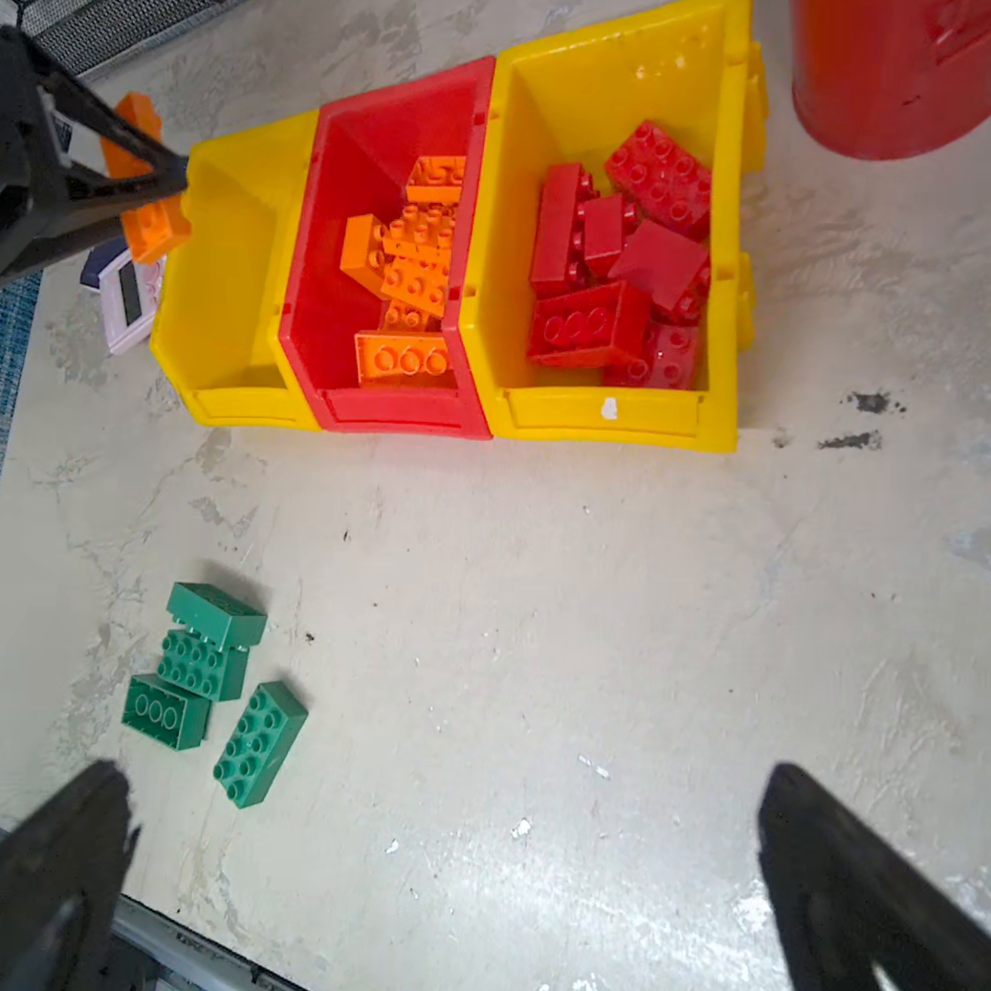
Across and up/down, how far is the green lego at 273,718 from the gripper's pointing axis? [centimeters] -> left 10.1cm / down 22.7cm
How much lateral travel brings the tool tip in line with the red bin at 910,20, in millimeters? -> right 170mm
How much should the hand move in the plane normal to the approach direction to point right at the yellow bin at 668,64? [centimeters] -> right 11.1cm / up 10.1cm
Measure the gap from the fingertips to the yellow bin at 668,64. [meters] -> 0.326m
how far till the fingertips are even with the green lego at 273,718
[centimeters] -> 21.9cm
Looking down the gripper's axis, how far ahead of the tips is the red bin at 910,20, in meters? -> 0.207m
